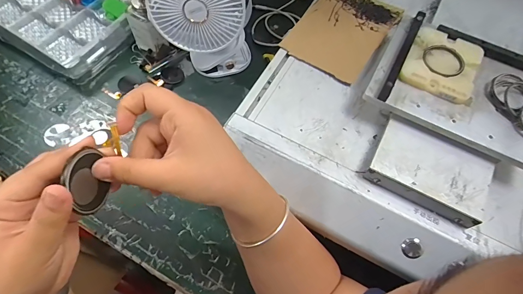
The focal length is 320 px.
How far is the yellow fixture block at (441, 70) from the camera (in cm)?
36.6
